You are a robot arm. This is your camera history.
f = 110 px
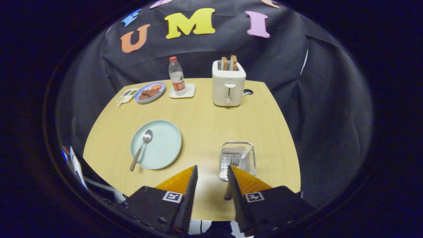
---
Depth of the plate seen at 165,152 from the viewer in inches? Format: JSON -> {"answer_in": 12.2}
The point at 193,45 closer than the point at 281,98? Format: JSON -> {"answer": true}
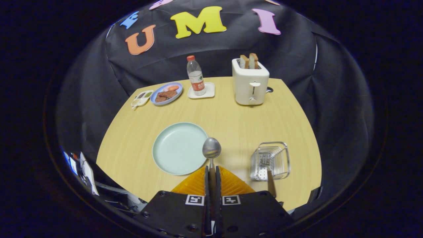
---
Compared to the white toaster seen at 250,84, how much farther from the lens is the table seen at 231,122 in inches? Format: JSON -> {"answer_in": 2.5}
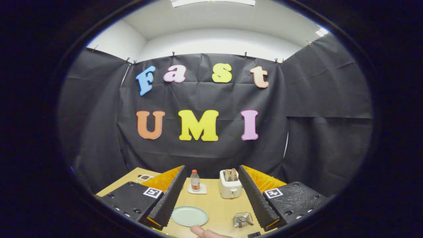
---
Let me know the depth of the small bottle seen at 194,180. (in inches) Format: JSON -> {"answer_in": 22.5}
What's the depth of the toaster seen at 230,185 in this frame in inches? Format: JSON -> {"answer_in": 19.4}
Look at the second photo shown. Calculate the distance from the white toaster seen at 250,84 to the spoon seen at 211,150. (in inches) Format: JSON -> {"answer_in": 11.2}
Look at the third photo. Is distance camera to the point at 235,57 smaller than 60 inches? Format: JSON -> {"answer": true}
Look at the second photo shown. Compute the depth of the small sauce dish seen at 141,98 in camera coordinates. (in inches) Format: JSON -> {"answer_in": 22.3}
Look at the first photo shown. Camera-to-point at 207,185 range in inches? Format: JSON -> {"answer_in": 9.6}
